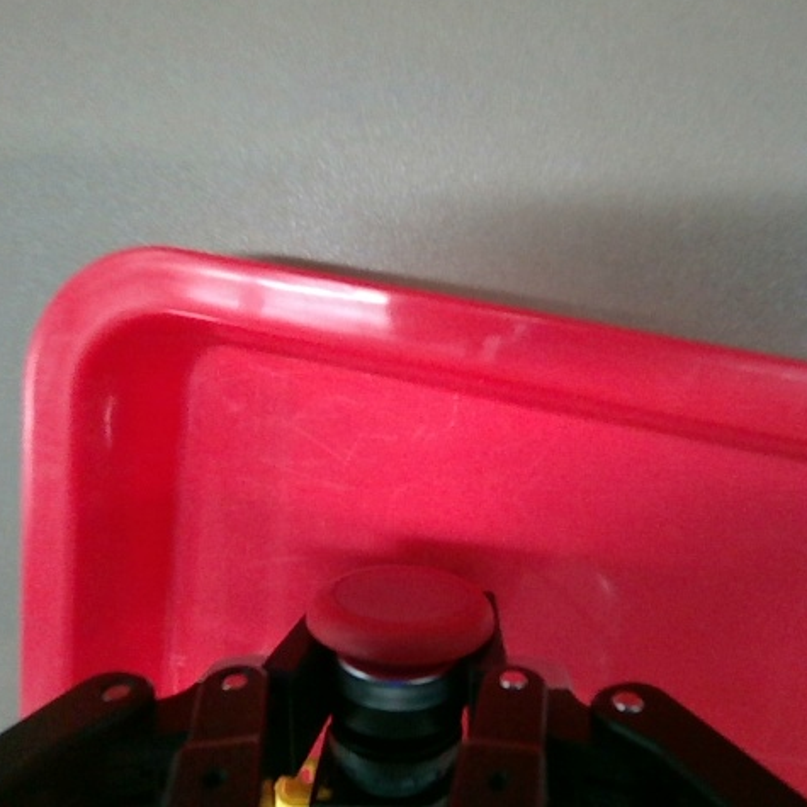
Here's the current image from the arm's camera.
### Depth of the red button from the viewer in inches? Answer in JSON.
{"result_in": 5.1}

### is the red button thinner than 1 inch across
Answer in JSON.
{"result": false}

